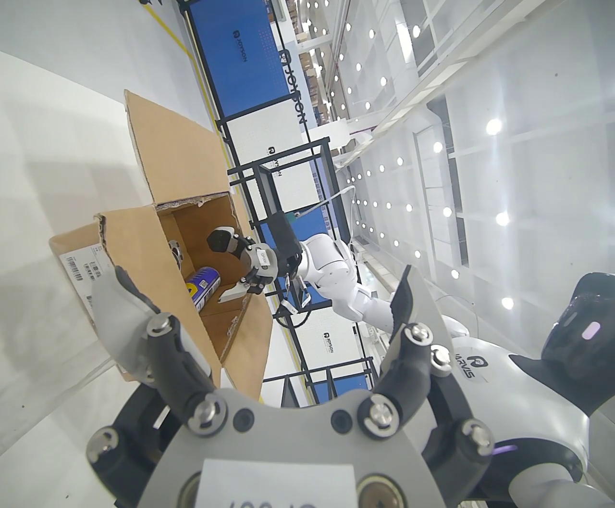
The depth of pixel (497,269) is three hundred eighty-two centimetres.
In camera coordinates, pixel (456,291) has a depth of four hundred seventy-two centimetres.
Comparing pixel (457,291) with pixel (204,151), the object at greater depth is pixel (457,291).
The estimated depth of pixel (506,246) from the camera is three hundred fifty-eight centimetres.
